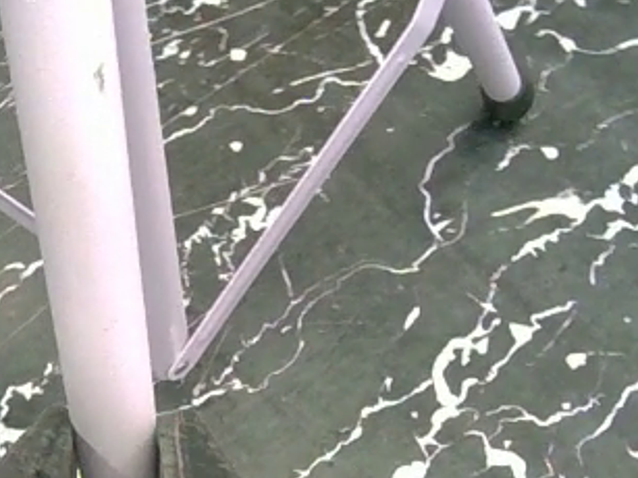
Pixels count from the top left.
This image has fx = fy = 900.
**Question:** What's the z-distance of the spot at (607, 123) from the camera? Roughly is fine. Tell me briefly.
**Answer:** 40 centimeters or so.

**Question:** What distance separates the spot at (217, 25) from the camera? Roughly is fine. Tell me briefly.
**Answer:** Roughly 41 centimeters.

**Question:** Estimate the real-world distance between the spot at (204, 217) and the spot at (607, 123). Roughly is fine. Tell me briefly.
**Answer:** Around 17 centimeters, point to point.

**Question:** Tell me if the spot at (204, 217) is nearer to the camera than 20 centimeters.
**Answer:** Nope

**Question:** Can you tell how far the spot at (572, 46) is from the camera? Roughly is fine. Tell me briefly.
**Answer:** Close to 42 centimeters.

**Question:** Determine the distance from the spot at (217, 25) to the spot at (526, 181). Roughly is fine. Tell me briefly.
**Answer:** Approximately 15 centimeters.

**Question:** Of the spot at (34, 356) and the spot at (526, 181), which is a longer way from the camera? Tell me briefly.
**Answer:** The spot at (526, 181) is further away.

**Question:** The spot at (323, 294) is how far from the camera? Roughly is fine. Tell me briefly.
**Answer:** Maybe 35 centimeters.

